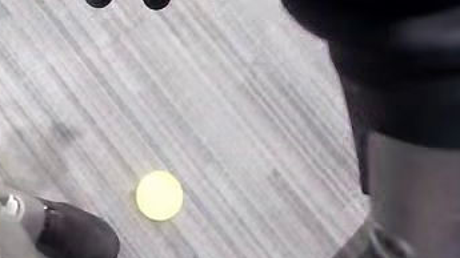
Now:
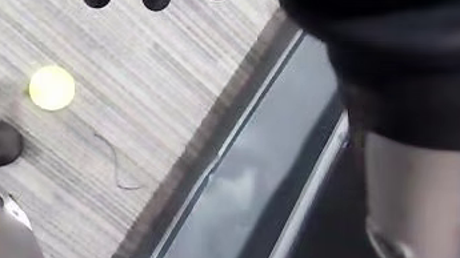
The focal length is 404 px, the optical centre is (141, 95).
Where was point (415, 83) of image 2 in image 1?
on the gripper
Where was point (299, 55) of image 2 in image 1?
hidden
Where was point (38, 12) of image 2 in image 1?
[160, 115]
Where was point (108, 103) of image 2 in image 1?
[215, 225]
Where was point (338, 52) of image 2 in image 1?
on the gripper
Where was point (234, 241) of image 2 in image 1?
out of view
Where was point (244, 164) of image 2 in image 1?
out of view
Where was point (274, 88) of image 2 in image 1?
out of view
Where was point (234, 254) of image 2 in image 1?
out of view
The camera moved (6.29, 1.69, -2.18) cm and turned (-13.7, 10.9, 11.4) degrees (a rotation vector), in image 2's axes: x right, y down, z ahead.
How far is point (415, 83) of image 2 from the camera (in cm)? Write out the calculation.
Same point in image 1: it moves with the camera, so can't triangulate
Estimated depth ≈ 6.3 cm
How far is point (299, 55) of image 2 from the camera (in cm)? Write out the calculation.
Same point in image 1: hidden, so can't triangulate
Estimated depth ≈ 59.3 cm
